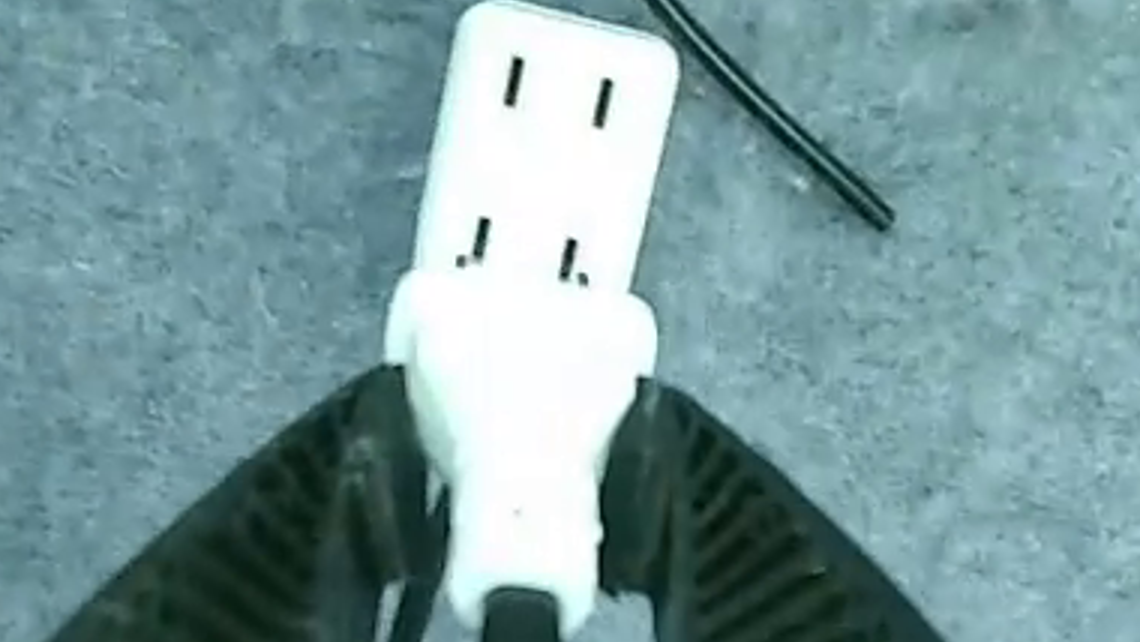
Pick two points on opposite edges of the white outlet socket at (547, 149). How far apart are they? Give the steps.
Actual size ≈ 2.9 cm
Edge pixels: (437, 127), (658, 171)
Size in the image = sqrt((658 - 437)^2 + (171 - 127)^2) = 225 px
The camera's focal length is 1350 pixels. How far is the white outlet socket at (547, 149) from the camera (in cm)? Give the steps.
Distance from the camera = focal length * actual size / size in the image = 1350 * 2.9 / 225 = 17.4 cm
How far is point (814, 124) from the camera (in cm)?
19.3
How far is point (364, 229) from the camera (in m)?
0.200
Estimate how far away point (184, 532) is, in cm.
10.2
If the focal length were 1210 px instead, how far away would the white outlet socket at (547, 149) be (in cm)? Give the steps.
Distance from the camera = focal length * actual size / size in the image = 1210 * 2.9 / 225 = 15.6 cm
